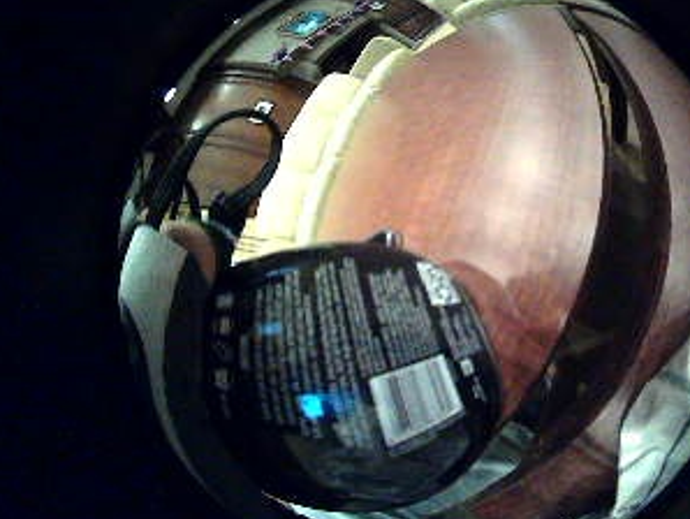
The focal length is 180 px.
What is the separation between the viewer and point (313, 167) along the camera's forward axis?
48.55 inches

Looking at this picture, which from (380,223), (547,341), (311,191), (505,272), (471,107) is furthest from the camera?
(311,191)

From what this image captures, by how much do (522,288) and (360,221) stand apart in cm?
25.2

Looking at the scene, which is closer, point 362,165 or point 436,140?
point 436,140

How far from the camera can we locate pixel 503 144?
8.1cm

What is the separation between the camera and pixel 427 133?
0.559 ft

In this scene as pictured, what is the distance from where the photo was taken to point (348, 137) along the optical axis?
2.878 ft

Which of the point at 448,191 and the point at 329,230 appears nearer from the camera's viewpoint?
the point at 448,191

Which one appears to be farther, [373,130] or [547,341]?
[373,130]

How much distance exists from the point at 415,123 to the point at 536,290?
259 mm

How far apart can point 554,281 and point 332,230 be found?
1.350 feet

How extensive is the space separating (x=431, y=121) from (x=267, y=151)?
2924 mm

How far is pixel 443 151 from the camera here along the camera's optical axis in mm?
143

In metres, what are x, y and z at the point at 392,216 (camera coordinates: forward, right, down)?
(0.208, 0.057, -0.053)

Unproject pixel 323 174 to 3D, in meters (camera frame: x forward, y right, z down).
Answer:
(0.937, -0.141, -0.463)

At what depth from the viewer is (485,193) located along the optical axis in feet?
0.320

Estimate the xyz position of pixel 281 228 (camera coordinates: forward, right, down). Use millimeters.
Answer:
(1315, -484, -228)

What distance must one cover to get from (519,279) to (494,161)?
0.094 m

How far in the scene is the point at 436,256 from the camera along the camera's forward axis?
0.137 m

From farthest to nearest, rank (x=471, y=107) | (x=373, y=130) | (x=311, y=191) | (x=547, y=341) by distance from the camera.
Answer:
(x=311, y=191)
(x=373, y=130)
(x=471, y=107)
(x=547, y=341)

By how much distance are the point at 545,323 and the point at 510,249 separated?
52mm

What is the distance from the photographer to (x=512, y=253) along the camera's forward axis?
0.076 metres

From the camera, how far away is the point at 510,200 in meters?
0.079
